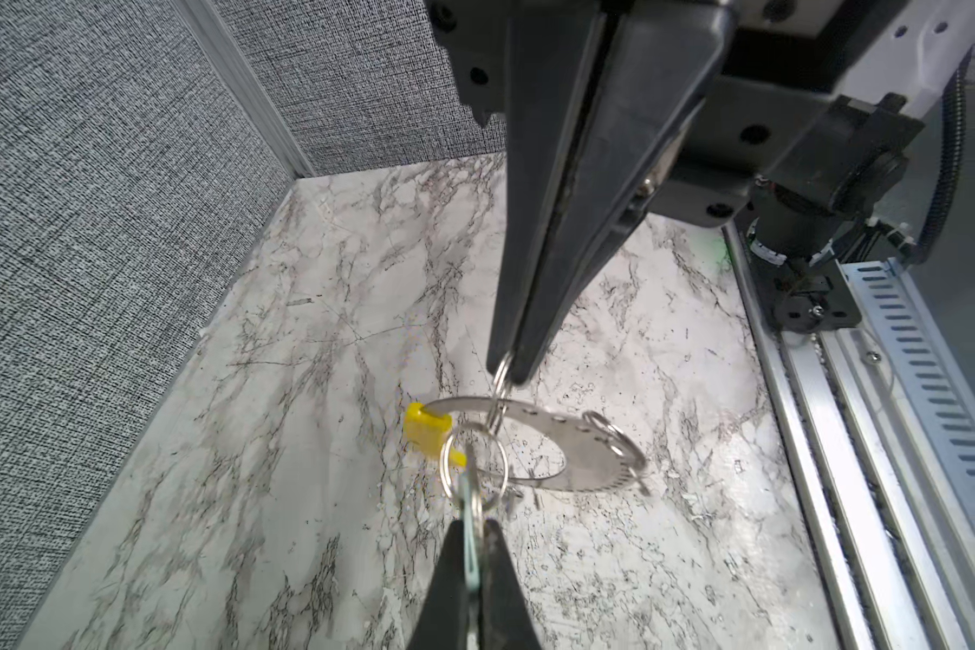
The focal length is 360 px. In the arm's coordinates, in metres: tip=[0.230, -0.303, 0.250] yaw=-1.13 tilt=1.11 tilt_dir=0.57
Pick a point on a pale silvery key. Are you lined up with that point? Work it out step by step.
Pale silvery key: pixel (469, 502)
Going straight down, the gripper lands at: (541, 593)
Gap right in the image ~ 0.002 m
Gap up in the image ~ 0.009 m
Image right, in the arm's axes = (cos(yaw), sin(yaw)) = (cos(-1.13), sin(-1.13)) = (0.427, -0.904)
Image up, in the arm's axes = (-sin(yaw), cos(yaw)) = (0.904, 0.427)
Move = gap right * image right + gap up * image up = 0.002 * (0.427, -0.904) + 0.009 * (0.904, 0.427) = (0.009, 0.002) m
New position = tip + move = (0.230, -0.303) + (0.009, 0.002) = (0.239, -0.301) m
Length of the move = sqrt(0.009**2 + 0.002**2) = 0.009 m
Lined up (within 0.02 m)? 0.009 < 0.02, so yes
